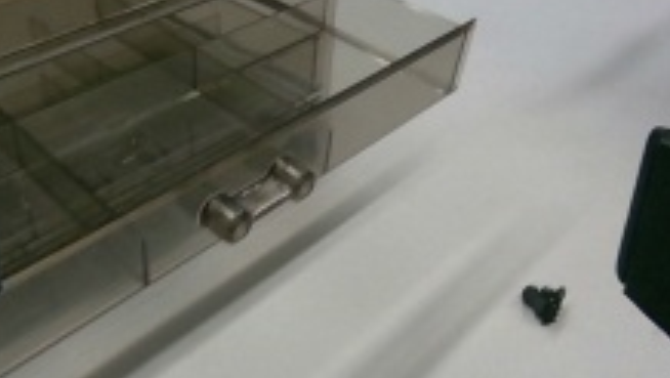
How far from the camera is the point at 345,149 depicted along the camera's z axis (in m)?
0.22

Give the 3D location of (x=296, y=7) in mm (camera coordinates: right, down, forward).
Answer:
(-17, -75, 275)

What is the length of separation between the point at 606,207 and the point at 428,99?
13.0 cm

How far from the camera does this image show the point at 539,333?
0.881 feet

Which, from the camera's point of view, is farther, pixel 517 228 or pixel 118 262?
pixel 517 228

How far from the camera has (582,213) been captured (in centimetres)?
32.7

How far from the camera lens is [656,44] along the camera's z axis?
46.6 centimetres

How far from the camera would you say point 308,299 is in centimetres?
27.0

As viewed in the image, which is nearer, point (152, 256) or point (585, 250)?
point (152, 256)

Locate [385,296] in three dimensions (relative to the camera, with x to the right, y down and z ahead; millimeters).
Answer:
(20, 44, 275)

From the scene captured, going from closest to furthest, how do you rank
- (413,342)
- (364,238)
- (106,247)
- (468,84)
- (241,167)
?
(106,247)
(241,167)
(413,342)
(364,238)
(468,84)

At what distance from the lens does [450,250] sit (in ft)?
0.98

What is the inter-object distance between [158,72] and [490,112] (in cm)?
21.4

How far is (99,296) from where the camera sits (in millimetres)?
161

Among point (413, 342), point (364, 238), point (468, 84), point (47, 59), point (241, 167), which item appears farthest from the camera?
point (468, 84)

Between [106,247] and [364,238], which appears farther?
[364,238]

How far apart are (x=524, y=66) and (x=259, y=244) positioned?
9.03 inches

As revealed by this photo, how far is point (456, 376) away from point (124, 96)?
0.512 feet

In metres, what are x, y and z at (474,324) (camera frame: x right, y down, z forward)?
(0.054, 0.053, 0.270)

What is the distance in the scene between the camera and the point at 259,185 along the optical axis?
0.19 meters

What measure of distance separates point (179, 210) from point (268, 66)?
120 mm

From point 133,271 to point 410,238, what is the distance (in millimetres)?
161

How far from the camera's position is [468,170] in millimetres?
345
